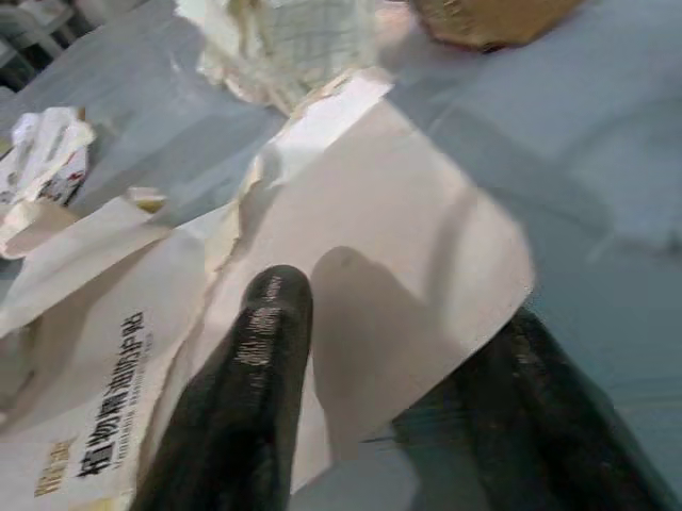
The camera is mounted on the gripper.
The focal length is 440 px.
Input: Depth to pixel 404,443, please.
Output: 8.4 cm.
Input: The white paper bag at pixel 352,267 is how far from the camera?
Output: 10.9 cm.
Input: Depth reading at pixel 169,379?
Output: 12.0 cm.
Input: Say which is more distant from the camera: pixel 496,47 or pixel 536,329.
Output: Pixel 496,47.
Input: Distance from camera: which is greater, pixel 633,313 or pixel 637,48?
Output: Pixel 637,48.
Input: the depth at pixel 366,283?
Output: 10.3 cm.
Input: Quick check: how far is pixel 366,283 from the white paper bag at pixel 352,267?
Output: 0.8 cm.
